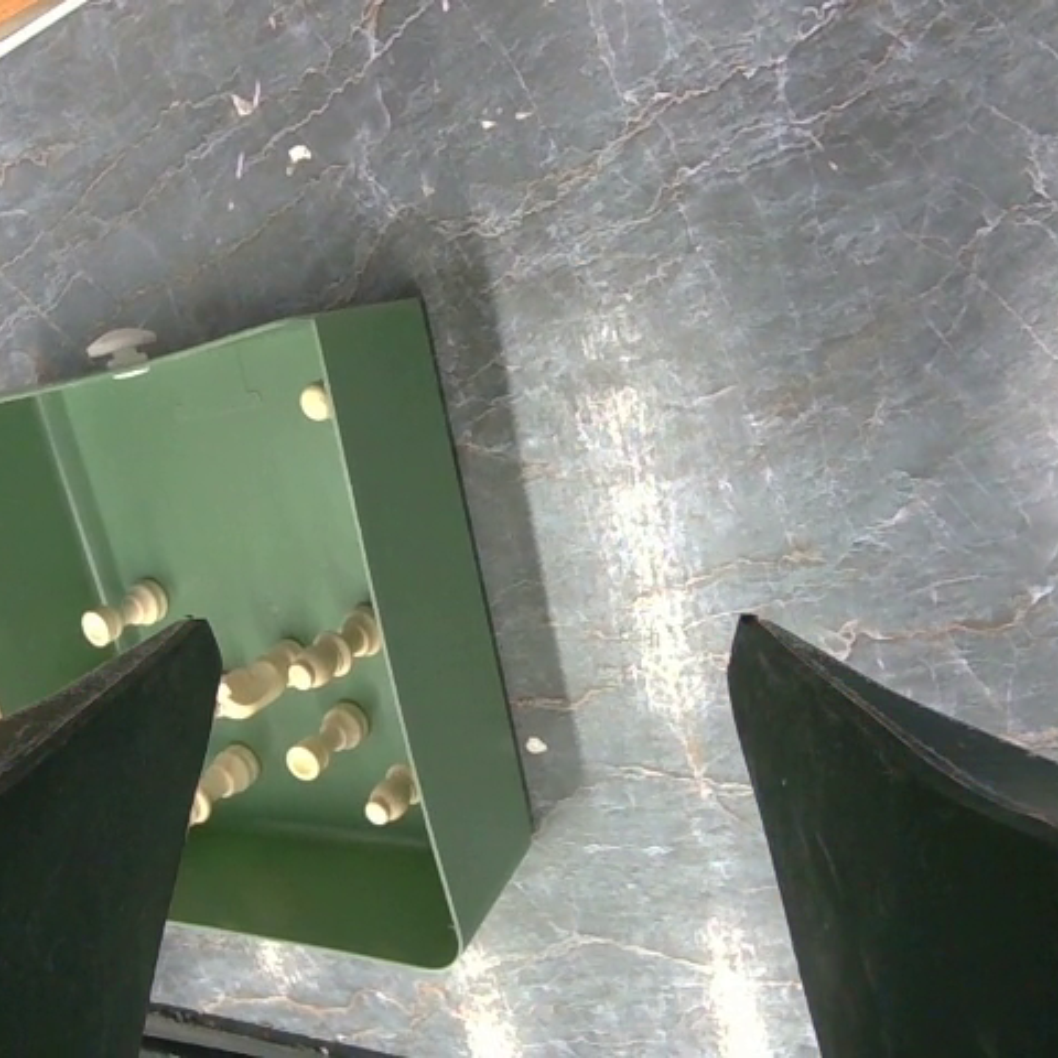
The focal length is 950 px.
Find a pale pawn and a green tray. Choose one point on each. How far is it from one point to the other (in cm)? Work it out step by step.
Pale pawn: at (347, 726), depth ~ 34.2 cm
Green tray: at (159, 472), depth ~ 35.6 cm
Offset across the image ~ 11.7 cm
Depth offset = 35.6 - 34.2 = 1.4 cm
Straight-line distance = sqrt(offset across the image**2 + depth offset**2) = sqrt(11.7**2 + 1.4**2) = 11.8 cm
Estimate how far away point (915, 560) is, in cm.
24.8
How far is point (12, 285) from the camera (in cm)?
36.2
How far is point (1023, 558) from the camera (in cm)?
23.6
